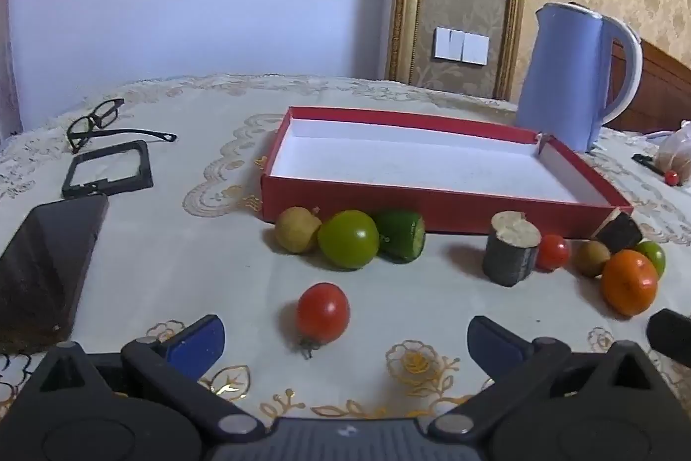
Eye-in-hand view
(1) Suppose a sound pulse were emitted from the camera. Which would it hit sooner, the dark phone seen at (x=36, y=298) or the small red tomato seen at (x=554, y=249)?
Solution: The dark phone.
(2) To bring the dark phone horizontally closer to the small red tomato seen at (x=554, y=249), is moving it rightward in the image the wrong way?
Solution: No.
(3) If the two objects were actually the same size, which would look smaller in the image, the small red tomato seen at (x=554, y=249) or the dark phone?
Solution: The small red tomato.
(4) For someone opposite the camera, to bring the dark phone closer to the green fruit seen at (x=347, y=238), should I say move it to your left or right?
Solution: Left.
